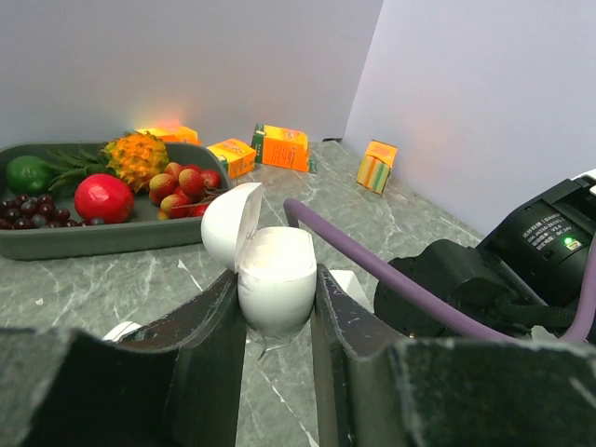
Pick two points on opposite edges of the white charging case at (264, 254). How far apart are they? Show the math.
Physical size ≈ 4.6 cm
Edge pixels: (230, 191), (303, 324)
Size in the image = √((303 - 230)² + (324 - 191)²) = 152 px
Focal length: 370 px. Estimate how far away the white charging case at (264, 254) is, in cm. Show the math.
Depth = focal length × physical size / size in the image = 370 × 4.6 / 152 = 11.2 cm
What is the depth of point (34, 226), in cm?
47.8
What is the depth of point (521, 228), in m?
0.249
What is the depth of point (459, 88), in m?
0.796
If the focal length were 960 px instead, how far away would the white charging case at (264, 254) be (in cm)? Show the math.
Depth = focal length × physical size / size in the image = 960 × 4.6 / 152 = 29.1 cm
